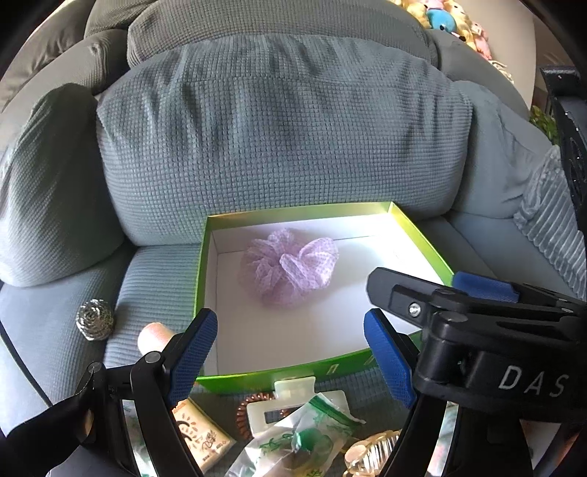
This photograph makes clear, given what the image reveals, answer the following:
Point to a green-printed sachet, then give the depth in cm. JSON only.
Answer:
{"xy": [312, 437], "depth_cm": 11.4}

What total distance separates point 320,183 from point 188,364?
0.831 ft

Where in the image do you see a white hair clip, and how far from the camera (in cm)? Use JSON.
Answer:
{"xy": [290, 391], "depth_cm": 16.2}

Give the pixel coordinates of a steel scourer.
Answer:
[95,319]

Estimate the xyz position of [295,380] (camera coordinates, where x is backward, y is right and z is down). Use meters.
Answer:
(-0.162, 0.003, 0.105)

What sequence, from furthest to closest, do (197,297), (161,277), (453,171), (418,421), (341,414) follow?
(453,171) > (161,277) > (197,297) > (341,414) > (418,421)

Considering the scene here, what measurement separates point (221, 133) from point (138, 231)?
0.200 m

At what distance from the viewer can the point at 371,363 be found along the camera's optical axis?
0.613 feet

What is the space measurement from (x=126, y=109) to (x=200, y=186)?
15.8 cm

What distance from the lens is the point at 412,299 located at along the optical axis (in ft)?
0.225

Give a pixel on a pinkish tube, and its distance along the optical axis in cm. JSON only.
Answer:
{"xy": [154, 334], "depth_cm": 18.1}

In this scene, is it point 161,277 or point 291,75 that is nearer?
point 291,75

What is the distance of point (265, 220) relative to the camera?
29.8 cm

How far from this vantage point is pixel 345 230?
33.7cm

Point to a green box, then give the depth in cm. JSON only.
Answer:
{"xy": [206, 268], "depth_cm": 23.5}

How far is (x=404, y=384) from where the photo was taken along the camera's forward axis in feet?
0.204

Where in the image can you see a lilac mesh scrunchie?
(290, 270)

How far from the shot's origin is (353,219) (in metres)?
0.327

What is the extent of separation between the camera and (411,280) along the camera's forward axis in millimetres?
80

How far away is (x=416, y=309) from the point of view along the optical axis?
0.218 ft

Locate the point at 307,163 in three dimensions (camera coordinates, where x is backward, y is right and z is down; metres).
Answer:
(-0.263, 0.020, -0.107)

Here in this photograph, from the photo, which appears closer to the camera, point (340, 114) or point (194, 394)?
point (194, 394)

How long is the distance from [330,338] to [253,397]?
104 mm
